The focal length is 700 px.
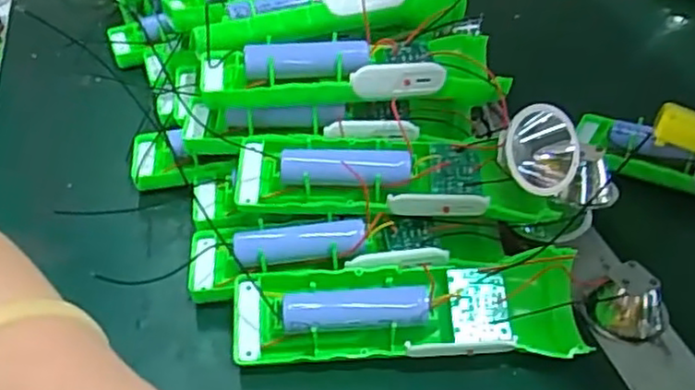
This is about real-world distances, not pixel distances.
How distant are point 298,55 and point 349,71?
0.03m

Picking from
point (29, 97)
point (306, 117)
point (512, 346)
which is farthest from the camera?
point (29, 97)

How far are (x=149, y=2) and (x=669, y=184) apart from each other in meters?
0.41

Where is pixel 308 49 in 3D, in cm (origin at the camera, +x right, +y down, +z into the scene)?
(-2.1, -7.9, 37.7)

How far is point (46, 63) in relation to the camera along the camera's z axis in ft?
1.79

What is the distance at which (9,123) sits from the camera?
1.813 ft

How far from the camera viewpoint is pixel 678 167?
1.387 ft

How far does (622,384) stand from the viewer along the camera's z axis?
1.059ft

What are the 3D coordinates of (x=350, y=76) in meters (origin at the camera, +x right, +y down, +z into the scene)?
(0.001, -0.063, 0.371)

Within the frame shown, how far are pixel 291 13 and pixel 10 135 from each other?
0.932ft

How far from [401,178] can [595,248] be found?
0.390 feet

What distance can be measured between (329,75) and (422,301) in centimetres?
13.7

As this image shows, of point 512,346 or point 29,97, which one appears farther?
point 29,97

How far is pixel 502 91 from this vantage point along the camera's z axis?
38.0cm

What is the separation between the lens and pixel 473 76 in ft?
1.23

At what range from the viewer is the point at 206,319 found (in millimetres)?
356

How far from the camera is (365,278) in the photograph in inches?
12.95

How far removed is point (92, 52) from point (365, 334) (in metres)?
0.35

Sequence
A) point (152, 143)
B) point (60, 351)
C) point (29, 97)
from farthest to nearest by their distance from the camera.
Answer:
point (29, 97), point (152, 143), point (60, 351)

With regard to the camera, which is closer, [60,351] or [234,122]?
[60,351]

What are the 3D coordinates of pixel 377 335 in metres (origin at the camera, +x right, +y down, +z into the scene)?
(0.014, 0.066, 0.329)

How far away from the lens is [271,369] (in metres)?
0.33

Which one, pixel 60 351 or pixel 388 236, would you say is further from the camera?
pixel 388 236
